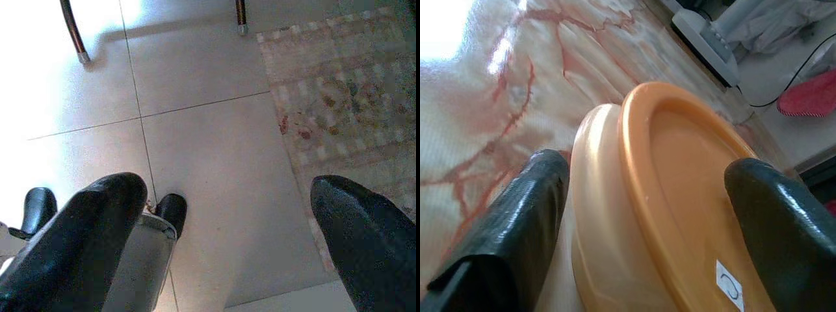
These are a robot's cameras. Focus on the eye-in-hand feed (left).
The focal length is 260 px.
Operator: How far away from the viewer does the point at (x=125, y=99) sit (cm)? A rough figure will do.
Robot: 67 cm
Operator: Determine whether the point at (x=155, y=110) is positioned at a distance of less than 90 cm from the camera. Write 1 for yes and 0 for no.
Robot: 1
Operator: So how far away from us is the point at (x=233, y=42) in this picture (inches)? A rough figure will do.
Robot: 27 in
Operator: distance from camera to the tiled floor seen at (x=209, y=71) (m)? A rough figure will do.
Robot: 0.68 m
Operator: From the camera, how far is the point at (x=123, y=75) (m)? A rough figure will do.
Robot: 0.67 m
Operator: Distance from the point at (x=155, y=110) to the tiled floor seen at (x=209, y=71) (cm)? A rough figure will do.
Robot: 17 cm
